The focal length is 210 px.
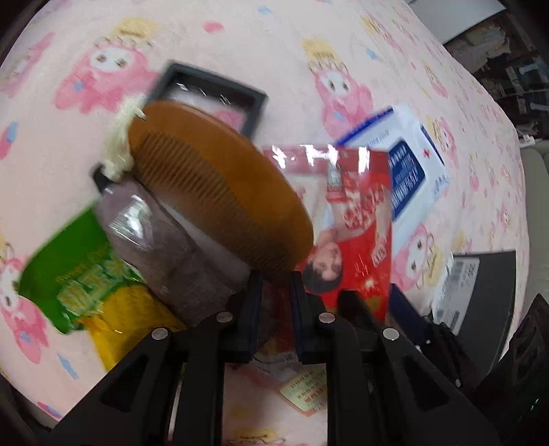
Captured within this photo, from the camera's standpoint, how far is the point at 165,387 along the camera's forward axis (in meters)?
0.046

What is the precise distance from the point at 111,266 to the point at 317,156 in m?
0.140

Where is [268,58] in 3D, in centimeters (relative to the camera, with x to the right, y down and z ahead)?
(-0.4, -13.0, 12.8)

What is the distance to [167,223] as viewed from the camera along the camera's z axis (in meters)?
0.092

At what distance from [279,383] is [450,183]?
29.4 centimetres

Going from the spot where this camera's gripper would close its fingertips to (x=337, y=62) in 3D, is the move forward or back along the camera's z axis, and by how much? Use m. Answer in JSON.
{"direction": "forward", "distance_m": 0.022}

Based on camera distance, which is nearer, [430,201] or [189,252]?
[189,252]

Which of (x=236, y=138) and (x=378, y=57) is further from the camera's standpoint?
(x=378, y=57)

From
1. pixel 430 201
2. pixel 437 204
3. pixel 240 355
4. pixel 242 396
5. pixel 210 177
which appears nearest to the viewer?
pixel 240 355

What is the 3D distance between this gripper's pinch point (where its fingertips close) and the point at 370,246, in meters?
0.069

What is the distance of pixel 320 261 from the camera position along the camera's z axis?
0.127m

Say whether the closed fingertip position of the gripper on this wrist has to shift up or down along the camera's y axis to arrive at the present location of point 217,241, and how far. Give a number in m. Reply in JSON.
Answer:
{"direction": "up", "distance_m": 0.025}

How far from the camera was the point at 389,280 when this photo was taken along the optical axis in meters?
0.134

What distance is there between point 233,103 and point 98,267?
0.127 m

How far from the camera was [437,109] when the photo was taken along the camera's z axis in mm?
220

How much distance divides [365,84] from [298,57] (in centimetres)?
7.6

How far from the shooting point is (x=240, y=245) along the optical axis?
0.108 metres

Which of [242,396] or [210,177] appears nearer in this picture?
[210,177]

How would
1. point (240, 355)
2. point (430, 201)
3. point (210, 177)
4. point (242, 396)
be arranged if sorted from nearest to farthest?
point (240, 355) → point (210, 177) → point (242, 396) → point (430, 201)

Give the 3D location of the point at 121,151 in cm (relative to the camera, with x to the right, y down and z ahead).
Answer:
(-7.5, -3.6, 8.0)

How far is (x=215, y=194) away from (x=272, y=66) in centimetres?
11.6

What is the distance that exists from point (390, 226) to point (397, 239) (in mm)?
14

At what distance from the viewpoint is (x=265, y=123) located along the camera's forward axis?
0.414 ft

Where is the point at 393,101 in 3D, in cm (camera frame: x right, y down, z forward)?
(13.2, -13.4, 17.6)

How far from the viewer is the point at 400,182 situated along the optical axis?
14.3 cm

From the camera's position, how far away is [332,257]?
128 mm

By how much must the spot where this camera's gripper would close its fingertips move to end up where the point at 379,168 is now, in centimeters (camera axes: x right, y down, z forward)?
(7.6, -7.4, 0.3)
